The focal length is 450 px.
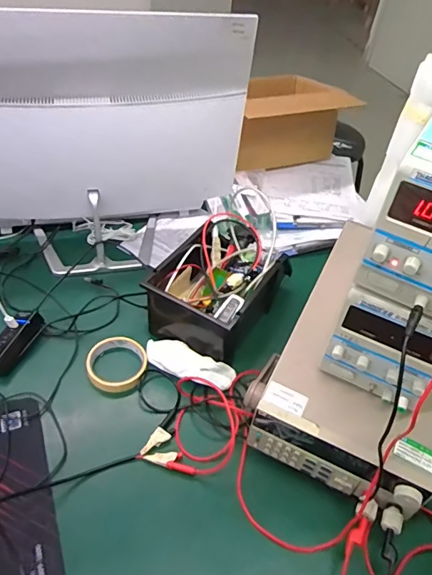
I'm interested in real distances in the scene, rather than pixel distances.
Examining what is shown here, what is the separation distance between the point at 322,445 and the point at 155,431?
0.742 feet

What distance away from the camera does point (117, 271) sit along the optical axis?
2.747 ft

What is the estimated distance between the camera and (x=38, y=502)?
54.0 centimetres

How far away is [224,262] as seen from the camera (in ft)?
2.620

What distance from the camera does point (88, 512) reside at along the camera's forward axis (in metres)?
0.549

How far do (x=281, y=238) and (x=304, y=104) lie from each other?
11.30 inches

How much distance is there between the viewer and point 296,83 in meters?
1.191

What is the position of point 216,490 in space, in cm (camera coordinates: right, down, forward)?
(0.0, 25.8, 57.7)

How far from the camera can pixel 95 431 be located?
2.046ft

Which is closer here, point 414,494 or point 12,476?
point 414,494

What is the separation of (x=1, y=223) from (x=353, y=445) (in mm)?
765

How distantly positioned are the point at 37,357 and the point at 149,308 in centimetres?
18.9

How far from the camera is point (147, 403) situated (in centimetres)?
66.7

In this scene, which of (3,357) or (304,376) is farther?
(3,357)

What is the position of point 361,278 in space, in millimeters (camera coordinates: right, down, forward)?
(152, -9, 476)

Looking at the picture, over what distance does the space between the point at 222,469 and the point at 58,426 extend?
0.761 ft

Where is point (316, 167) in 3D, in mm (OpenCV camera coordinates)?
(251, -302, 1141)

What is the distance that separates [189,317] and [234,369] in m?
0.123

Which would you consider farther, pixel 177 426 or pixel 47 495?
pixel 177 426

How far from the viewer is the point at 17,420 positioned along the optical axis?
619mm

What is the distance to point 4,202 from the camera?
0.921m

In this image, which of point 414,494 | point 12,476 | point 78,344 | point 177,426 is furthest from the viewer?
point 78,344

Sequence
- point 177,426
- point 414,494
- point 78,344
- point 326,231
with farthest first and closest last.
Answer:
point 326,231 > point 78,344 > point 177,426 > point 414,494
